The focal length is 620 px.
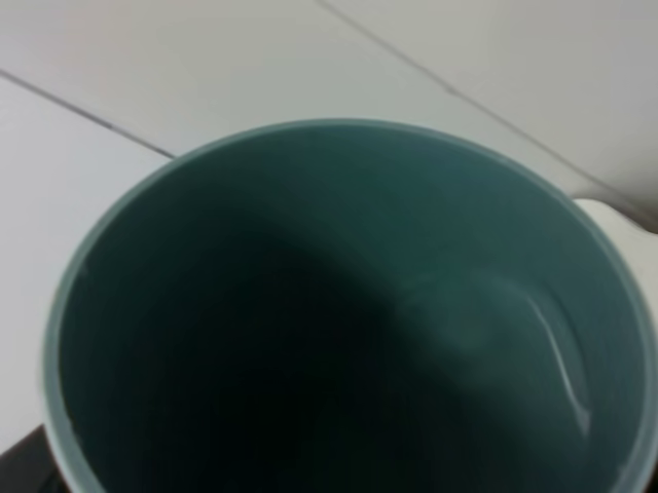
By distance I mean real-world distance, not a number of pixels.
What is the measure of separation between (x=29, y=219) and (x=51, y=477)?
44.8 cm

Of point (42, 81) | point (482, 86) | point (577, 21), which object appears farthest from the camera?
point (42, 81)

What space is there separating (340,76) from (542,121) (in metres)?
0.097

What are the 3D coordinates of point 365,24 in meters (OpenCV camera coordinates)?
(0.016, -0.095, 0.262)

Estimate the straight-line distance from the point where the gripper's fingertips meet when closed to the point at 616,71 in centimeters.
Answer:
18.1

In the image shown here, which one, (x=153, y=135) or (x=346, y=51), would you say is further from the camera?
(x=153, y=135)

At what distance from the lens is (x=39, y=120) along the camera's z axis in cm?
47.4

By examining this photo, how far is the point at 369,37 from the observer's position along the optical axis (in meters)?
0.269

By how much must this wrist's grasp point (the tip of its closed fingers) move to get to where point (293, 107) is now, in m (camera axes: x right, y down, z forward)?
(-0.023, -0.111, 0.228)

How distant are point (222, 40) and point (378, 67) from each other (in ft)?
0.268

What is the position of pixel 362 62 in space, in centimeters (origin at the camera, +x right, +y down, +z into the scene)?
(1.6, -8.7, 28.6)

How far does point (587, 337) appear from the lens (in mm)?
102

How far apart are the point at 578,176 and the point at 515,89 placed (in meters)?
0.072

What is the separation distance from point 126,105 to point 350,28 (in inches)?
8.43

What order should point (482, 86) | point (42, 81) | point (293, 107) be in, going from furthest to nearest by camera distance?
point (42, 81) > point (293, 107) > point (482, 86)

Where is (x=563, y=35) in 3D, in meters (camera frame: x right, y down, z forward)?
(0.086, -0.078, 0.227)

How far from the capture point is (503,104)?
27.8cm

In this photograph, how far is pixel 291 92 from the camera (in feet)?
1.096

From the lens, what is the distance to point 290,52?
0.981 feet

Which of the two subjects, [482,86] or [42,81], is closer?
[482,86]

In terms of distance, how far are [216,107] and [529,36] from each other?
0.207 metres

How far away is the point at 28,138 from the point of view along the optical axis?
47.5 centimetres

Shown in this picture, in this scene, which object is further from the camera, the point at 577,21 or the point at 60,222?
the point at 60,222

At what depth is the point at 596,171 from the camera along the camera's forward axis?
0.300m

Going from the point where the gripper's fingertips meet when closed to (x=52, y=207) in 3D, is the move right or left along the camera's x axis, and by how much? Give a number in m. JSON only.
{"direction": "left", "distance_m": 0.217}

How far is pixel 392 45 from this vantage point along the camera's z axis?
26.9 cm
